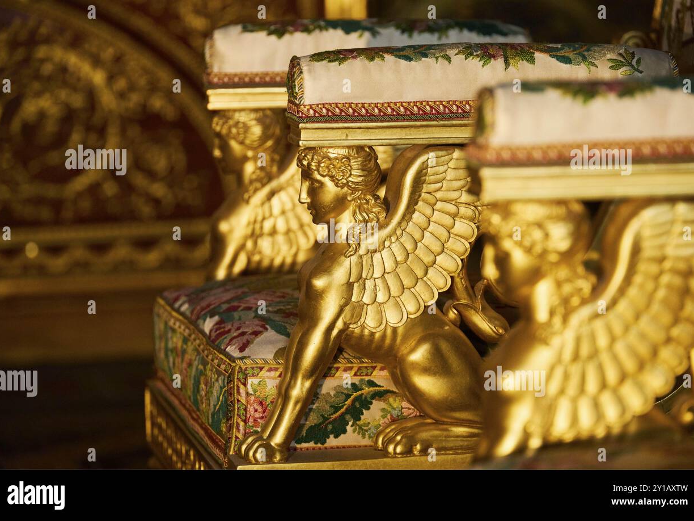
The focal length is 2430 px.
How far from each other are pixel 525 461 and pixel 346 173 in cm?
108

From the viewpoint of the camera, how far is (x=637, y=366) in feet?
10.5

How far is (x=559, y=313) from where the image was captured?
10.4 ft

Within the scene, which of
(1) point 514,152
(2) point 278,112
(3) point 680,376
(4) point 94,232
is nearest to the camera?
(1) point 514,152

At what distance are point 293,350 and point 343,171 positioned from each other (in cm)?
33

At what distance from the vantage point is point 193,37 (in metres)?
9.70

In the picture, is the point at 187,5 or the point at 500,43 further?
the point at 187,5

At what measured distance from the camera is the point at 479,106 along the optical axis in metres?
3.03

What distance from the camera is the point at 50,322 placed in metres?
9.49

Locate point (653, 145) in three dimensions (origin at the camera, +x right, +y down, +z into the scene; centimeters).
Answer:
(38, -14, 305)

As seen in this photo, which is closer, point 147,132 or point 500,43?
point 500,43

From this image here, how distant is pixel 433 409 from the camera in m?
4.28

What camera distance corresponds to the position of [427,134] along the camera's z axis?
406 cm

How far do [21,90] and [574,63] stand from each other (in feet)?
18.5

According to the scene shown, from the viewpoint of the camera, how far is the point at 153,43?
968 cm

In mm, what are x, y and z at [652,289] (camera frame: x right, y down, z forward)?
(399, 38, 3178)

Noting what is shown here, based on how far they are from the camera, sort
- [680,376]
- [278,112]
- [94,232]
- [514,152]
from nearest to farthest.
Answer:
[514,152]
[680,376]
[278,112]
[94,232]

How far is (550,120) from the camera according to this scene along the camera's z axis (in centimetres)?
298

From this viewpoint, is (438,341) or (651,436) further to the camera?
(438,341)

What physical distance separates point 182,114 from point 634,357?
22.0 feet

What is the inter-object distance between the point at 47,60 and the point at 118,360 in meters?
1.21

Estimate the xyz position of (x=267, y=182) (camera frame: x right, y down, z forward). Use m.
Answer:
(-0.20, -0.19, 5.96)

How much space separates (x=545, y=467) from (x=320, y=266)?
3.59ft
